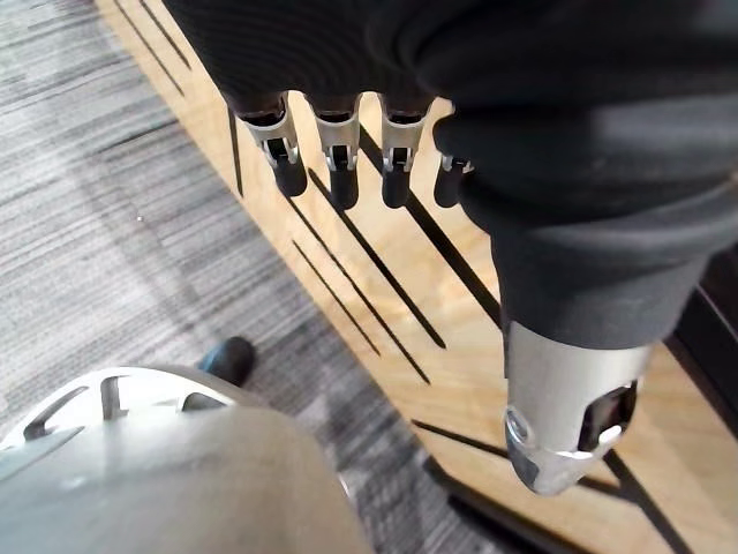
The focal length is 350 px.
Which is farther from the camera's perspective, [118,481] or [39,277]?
[39,277]

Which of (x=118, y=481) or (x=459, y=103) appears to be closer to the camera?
(x=459, y=103)

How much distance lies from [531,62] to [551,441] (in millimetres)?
84

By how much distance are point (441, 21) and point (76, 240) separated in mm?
691

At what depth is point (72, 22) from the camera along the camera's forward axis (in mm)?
632

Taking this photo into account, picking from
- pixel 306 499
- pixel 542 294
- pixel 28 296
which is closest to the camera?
pixel 542 294

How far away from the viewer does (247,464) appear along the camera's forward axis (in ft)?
0.49

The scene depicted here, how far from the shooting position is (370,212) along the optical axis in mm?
239

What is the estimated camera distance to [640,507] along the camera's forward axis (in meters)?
0.23

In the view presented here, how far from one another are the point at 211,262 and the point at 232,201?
0.395 feet

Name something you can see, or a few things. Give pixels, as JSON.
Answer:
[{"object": "slatted wooden panel", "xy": [381, 290]}]

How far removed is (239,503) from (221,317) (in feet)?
1.61

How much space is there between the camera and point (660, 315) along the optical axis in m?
0.06

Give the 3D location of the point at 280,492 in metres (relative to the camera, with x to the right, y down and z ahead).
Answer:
(-0.038, 0.080, 0.137)

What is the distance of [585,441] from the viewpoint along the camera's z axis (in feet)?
0.28

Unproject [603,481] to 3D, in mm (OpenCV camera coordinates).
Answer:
(154, 134, 241)

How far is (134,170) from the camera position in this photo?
599 mm

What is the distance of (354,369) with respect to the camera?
60.7 centimetres
